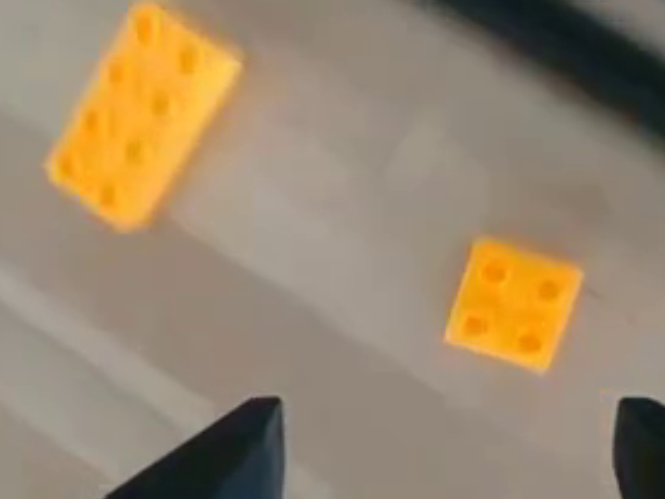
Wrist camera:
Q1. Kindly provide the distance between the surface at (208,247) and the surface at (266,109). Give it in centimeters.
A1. 5.0 cm

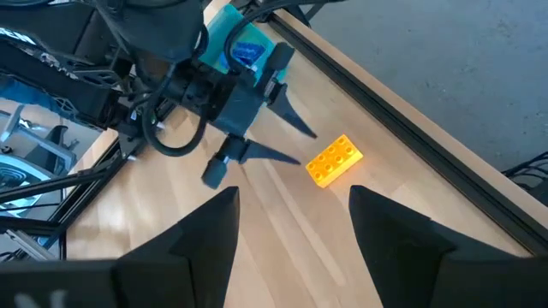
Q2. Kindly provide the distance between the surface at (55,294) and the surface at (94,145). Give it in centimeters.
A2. 89.3 cm

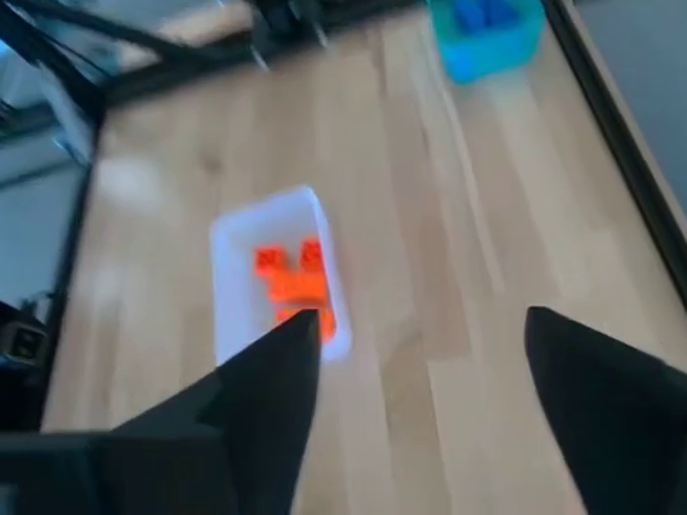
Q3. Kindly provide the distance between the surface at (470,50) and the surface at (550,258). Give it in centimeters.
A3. 27.1 cm

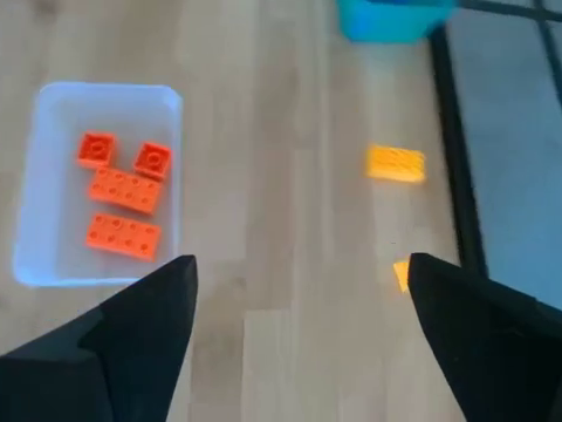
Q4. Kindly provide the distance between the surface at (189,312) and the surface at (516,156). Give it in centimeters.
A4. 169.0 cm

